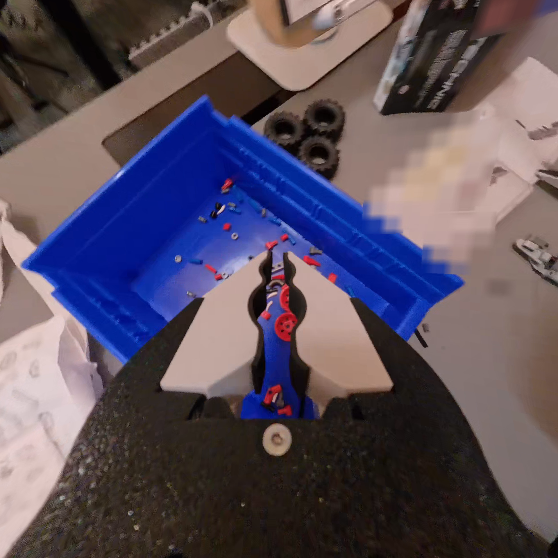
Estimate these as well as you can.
[request] At what distance from the camera does the surface at (54, 119) appear? Roughly is fine. Tell me briefly.
[reply] Somewhere near 115 cm.
[request] Guess how far the surface at (365, 461) is from the lens. Roughly is fine. Answer in a sentence.
[reply] That's 5 cm.
[request] How far from the camera would you say the surface at (151, 124) is? Roughly is fine. Tell me briefly.
[reply] Depth: 33 cm.
[request] Is the surface at (93, 97) farther from the camera than the surface at (323, 0)? Write 1 for yes and 0 for no.
[reply] 1
[request] What's the depth to the surface at (62, 459)? Roughly is fine. Tell me briefly.
[reply] 21 cm.
[request] Compute the depth of the surface at (3, 269) in camera coordinates. Roughly is fine. Tell me briefly.
[reply] 28 cm, roughly.
